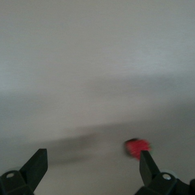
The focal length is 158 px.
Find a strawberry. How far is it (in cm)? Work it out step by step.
Pixel: (137, 147)
Edges: (127, 155), (144, 139)
Apparent span = sqrt((144 - 127)^2 + (155 - 139)^2) = 23 px
Physical span ≈ 3.7 cm
Depth = focal length * physical span / apparent span = 158 * 3.7 / 23 = 25.4 cm
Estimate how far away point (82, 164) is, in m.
0.235
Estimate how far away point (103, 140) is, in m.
0.237
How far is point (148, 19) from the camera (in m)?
0.231
